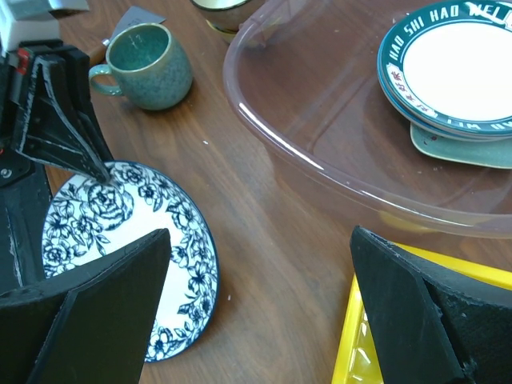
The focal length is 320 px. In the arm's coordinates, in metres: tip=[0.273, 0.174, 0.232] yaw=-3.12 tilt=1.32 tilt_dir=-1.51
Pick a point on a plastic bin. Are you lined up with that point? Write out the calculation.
Plastic bin: at (301, 82)
Spot straight below the gripper: (289, 297)
Offset right in the picture ≈ 0.028 m
Offset up in the picture ≈ 0.301 m
Picture right, in the arm's axes = (cos(yaw), sin(yaw)) = (cos(-3.12), sin(-3.12)) = (-1.000, -0.022)
Picture up, in the arm's axes = (-sin(yaw), cos(yaw)) = (0.022, -1.000)
Move = offset right × picture right + offset up × picture up = 0.028 × (-1.000, -0.022) + 0.301 × (0.022, -1.000) = (-0.021, -0.302) m
Target = tip + move = (0.273, 0.174) + (-0.021, -0.302) = (0.252, -0.128) m
Distance to move = √((-0.021)² + (-0.302)²) = 0.303 m
Lined up (within 0.02 m)? 0.303 ≥ 0.02, so no
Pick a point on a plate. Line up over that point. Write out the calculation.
Plate: at (93, 219)
Spot straight below the gripper: (289, 297)
Offset right in the picture ≈ -0.206 m
Offset up in the picture ≈ 0.074 m
Picture right, in the arm's axes = (cos(yaw), sin(yaw)) = (cos(-3.12), sin(-3.12)) = (-1.000, -0.022)
Picture up, in the arm's axes = (-sin(yaw), cos(yaw)) = (0.022, -1.000)
Move = offset right × picture right + offset up × picture up = -0.206 × (-1.000, -0.022) + 0.074 × (0.022, -1.000) = (0.208, -0.069) m
Target = tip + move = (0.273, 0.174) + (0.208, -0.069) = (0.481, 0.105) m
Distance to move = √(0.208² + (-0.069)²) = 0.219 m
Lined up before the move (within 0.02 m)? 0.219 ≥ 0.02, so no
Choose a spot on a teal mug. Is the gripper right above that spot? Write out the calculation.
Teal mug: at (154, 67)
Spot straight below the gripper: (289, 297)
Offset right in the picture ≈ -0.158 m
Offset up in the picture ≈ 0.271 m
Picture right, in the arm's axes = (cos(yaw), sin(yaw)) = (cos(-3.12), sin(-3.12)) = (-1.000, -0.022)
Picture up, in the arm's axes = (-sin(yaw), cos(yaw)) = (0.022, -1.000)
Move = offset right × picture right + offset up × picture up = -0.158 × (-1.000, -0.022) + 0.271 × (0.022, -1.000) = (0.164, -0.268) m
Target = tip + move = (0.273, 0.174) + (0.164, -0.268) = (0.437, -0.094) m
Distance to move = √(0.164² + (-0.268)²) = 0.314 m
Lined up (within 0.02 m)? 0.314 ≥ 0.02, so no
